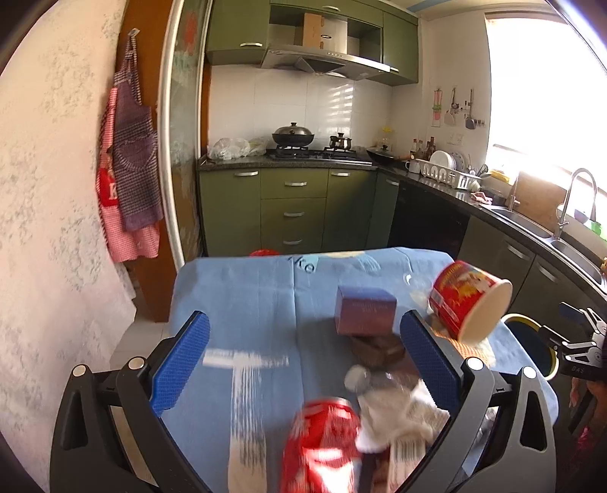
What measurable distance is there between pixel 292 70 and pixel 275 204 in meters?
1.22

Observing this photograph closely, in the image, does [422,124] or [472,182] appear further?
[422,124]

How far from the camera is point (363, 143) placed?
2.00 m

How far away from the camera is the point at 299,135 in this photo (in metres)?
1.52

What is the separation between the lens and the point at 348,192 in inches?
64.94

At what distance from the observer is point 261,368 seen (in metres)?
0.28

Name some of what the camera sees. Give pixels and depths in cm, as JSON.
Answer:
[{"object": "red can", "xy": [323, 444], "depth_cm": 14.8}]

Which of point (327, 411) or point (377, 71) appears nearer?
point (327, 411)

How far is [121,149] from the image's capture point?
0.65m

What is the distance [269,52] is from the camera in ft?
3.67

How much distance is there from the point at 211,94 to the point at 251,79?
1.137 ft

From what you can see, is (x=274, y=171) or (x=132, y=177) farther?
(x=274, y=171)

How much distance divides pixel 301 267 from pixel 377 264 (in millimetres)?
167

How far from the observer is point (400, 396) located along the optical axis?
0.758 feet

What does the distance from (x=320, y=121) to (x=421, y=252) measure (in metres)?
1.72

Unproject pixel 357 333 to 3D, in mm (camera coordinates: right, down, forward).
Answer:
(77, 114, 297)

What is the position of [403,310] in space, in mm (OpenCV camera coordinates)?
(185, 110, 384)

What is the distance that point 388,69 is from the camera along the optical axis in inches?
50.51
